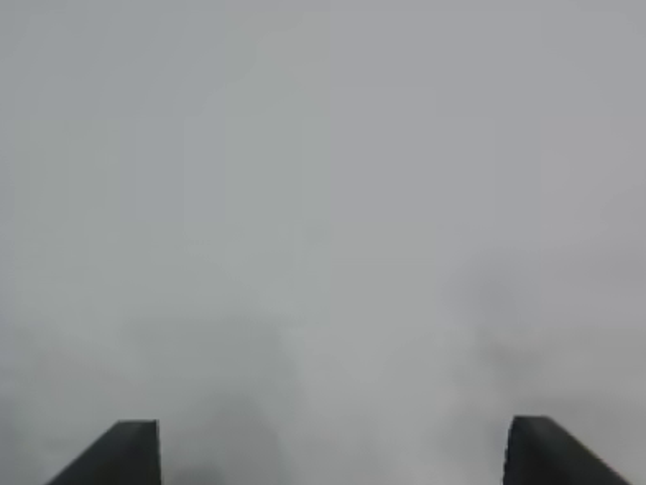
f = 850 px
In this image, the depth of point x=291, y=377 is roughly 9.2in.
The camera's distance to point x=230, y=273 comes out to 10.1in.
Of point x=189, y=304 and point x=165, y=86, the one sitting further away is point x=165, y=86.
Point x=13, y=283 appears at a camera distance of 9.9in.
From the viewpoint of this photo, point x=461, y=240 is 10.6in away.
The 3D distance between point x=291, y=377 and point x=508, y=160 comes to 4.5in.
The vector from point x=461, y=240 to point x=189, y=304 has a length of 3.4in.
